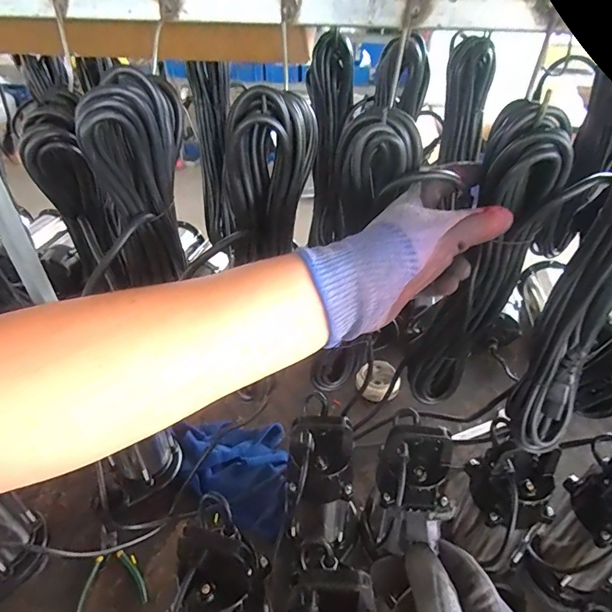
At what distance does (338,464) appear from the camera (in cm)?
55.9

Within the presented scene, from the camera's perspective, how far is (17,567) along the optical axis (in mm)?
646

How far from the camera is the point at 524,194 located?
33.8 cm

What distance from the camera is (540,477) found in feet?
1.799

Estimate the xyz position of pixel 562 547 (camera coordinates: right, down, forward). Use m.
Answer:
(0.367, 0.346, 0.626)

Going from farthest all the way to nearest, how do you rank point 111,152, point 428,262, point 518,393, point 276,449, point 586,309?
point 276,449
point 518,393
point 586,309
point 111,152
point 428,262

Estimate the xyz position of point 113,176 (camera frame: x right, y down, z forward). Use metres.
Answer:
(-0.150, -0.101, 0.340)

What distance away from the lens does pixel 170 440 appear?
2.593ft

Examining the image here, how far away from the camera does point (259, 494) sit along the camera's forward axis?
28.15 inches

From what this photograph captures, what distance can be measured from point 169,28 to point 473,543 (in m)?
0.745

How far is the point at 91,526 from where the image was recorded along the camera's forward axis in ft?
2.414

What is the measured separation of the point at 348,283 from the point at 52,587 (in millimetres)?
735

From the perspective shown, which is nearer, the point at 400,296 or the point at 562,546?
the point at 400,296

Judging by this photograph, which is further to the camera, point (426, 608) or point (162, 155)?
point (162, 155)

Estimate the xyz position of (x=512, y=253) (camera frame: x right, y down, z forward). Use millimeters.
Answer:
(180, -46, 380)

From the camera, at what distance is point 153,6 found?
14.22 inches

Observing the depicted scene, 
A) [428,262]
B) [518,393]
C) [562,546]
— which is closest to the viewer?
[428,262]

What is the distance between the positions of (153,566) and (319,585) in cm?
42.2

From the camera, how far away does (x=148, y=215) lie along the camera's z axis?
367 millimetres

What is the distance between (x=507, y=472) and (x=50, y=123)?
612 millimetres

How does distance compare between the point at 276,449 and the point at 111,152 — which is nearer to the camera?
the point at 111,152

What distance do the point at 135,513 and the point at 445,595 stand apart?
0.596m

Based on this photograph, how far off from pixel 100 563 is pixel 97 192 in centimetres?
59.9
